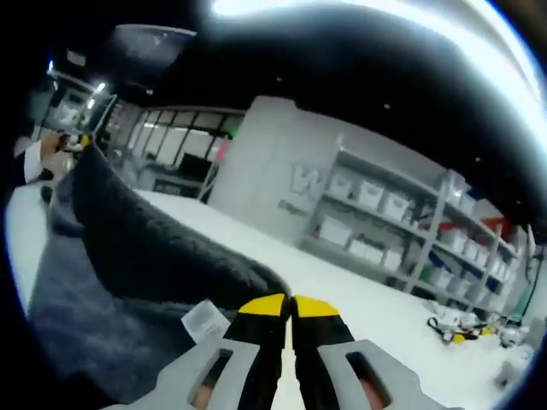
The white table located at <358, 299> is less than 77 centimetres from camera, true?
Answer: yes
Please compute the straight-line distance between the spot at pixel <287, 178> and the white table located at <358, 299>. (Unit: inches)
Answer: about 92.6 inches
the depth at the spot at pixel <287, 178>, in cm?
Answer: about 272.7 centimetres
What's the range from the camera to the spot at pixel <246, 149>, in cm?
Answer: about 279.3 centimetres
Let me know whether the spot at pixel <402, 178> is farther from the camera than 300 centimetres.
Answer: no
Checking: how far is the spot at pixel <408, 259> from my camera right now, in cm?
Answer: about 221.8 centimetres
